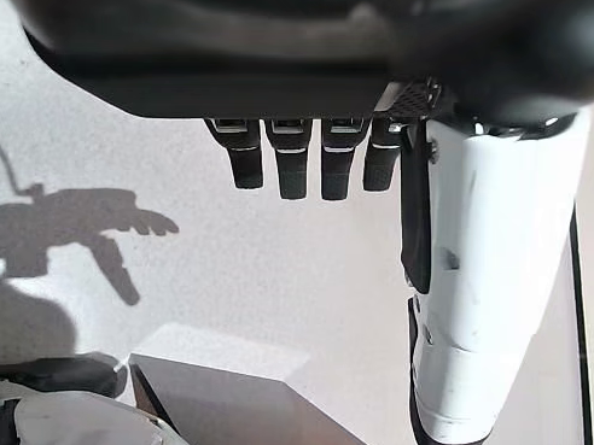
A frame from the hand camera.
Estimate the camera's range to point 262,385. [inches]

approx. 19.7 inches

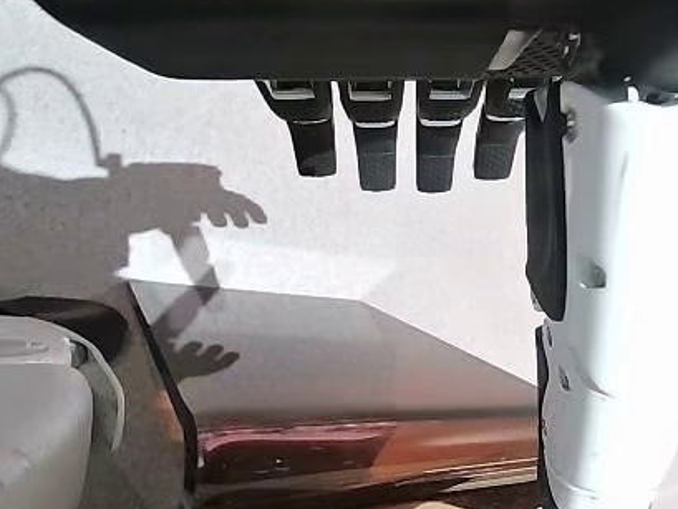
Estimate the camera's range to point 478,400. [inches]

approx. 11.7 inches

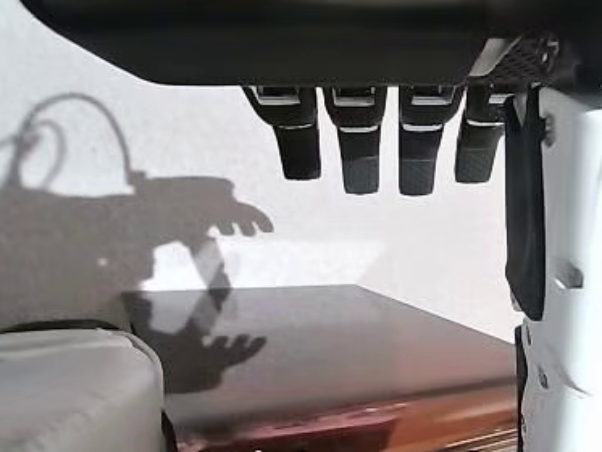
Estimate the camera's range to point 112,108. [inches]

approx. 19.7 inches

